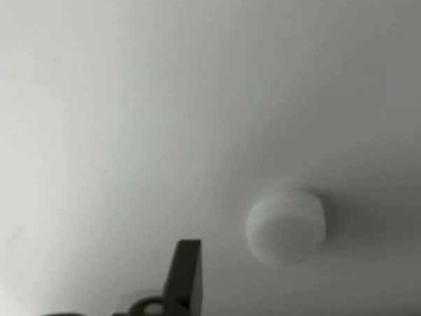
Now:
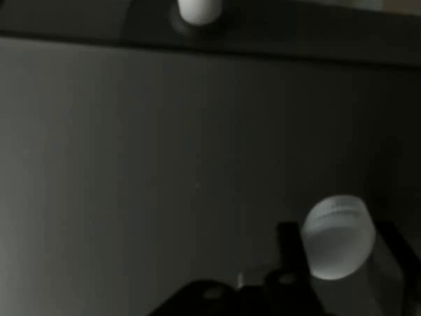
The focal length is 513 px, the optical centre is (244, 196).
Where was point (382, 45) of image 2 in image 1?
out of view
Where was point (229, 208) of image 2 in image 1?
out of view
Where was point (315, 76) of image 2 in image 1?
out of view
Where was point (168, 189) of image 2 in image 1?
out of view
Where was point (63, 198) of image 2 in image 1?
out of view
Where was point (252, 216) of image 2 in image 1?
out of view
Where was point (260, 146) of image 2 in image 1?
out of view
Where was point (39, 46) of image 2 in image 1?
out of view
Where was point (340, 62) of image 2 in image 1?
out of view
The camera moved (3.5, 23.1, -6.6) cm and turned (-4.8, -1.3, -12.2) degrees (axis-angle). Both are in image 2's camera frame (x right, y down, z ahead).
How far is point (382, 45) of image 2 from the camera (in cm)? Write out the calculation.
Same point in image 1: out of view, so can't triangulate
Depth by eye: about 14.8 cm
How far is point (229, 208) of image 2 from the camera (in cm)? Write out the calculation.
Same point in image 1: out of view, so can't triangulate
Depth by eye: about 18.0 cm
